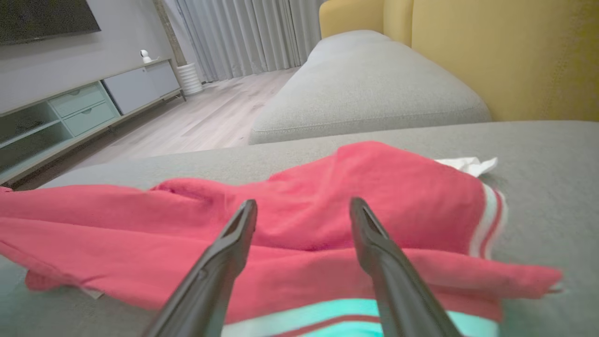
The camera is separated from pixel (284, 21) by 3.079 metres.
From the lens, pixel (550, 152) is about 0.227 metres away.
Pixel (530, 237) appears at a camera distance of 0.152 metres.
